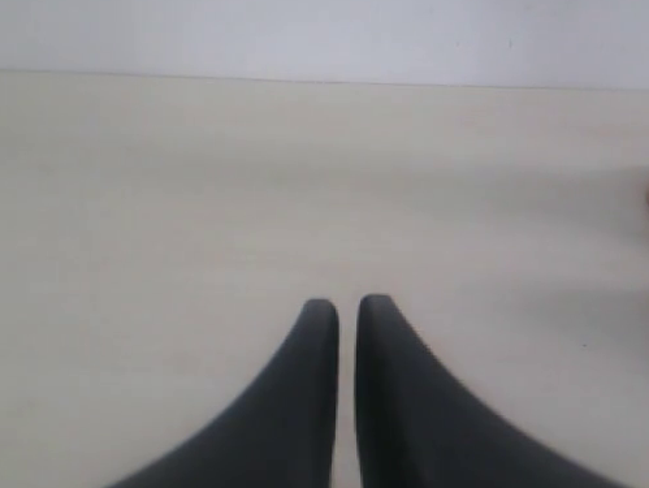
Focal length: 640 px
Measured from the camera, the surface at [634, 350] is 14.1 inches away.
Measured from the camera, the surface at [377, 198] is 19.3 inches away.
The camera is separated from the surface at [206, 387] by 13.5 inches.
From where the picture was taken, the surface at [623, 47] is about 24.9 inches away.
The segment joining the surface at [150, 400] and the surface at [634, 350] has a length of 10.3 inches.
